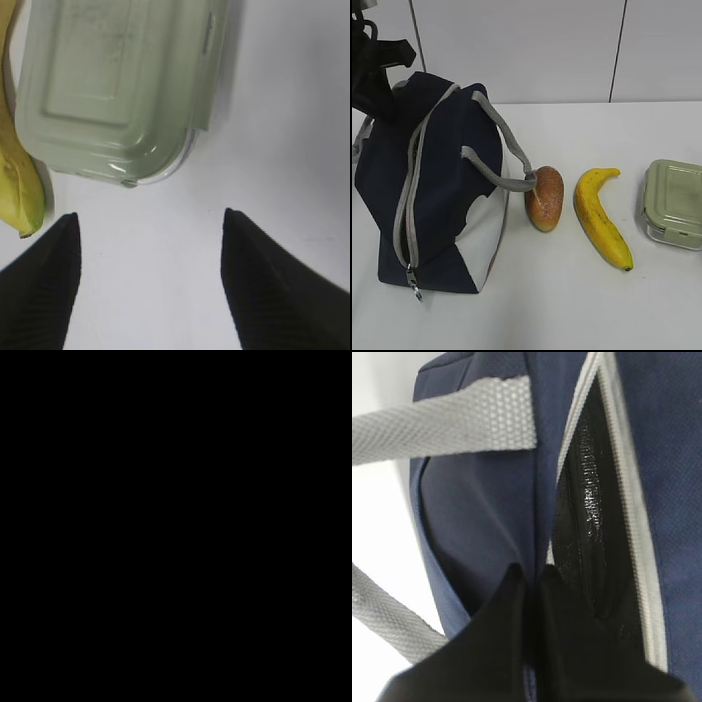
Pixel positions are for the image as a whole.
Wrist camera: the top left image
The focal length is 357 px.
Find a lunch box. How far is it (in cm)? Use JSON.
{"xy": [116, 81], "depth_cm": 16.9}
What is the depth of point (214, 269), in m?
0.20
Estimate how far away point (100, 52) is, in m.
0.17
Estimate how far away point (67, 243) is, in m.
0.10
